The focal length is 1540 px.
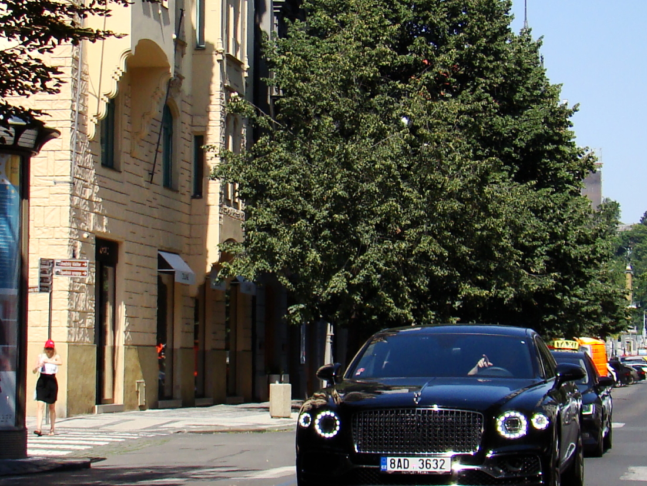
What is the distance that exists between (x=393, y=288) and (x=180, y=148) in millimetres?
7512

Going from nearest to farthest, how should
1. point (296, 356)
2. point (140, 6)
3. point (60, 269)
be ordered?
1. point (60, 269)
2. point (140, 6)
3. point (296, 356)

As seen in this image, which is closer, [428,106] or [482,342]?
[482,342]

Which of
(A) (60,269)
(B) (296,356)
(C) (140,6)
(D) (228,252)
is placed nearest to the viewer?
(A) (60,269)

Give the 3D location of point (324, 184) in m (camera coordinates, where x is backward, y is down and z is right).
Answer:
(-37.28, -1.42, 0.03)

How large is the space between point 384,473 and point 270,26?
1540 inches

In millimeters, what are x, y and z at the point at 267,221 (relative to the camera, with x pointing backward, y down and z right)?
(-38557, -539, -1418)

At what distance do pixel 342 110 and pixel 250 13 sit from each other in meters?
10.3

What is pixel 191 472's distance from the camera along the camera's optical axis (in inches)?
750

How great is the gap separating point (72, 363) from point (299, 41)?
1276cm

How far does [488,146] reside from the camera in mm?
47451

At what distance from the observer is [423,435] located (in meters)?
11.9

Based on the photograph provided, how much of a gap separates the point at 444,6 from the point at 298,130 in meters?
8.17

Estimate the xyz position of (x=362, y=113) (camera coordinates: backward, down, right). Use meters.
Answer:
(-38.31, -3.23, 0.98)

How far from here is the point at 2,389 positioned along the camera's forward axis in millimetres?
21159

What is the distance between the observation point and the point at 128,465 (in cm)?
2076

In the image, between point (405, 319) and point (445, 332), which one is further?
point (405, 319)

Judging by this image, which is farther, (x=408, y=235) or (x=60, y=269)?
(x=408, y=235)

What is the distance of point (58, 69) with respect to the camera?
17033mm

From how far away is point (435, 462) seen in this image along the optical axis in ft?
38.9

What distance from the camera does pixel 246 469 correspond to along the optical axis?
19.5 m

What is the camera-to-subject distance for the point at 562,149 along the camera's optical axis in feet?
158

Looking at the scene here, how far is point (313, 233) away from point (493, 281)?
571cm
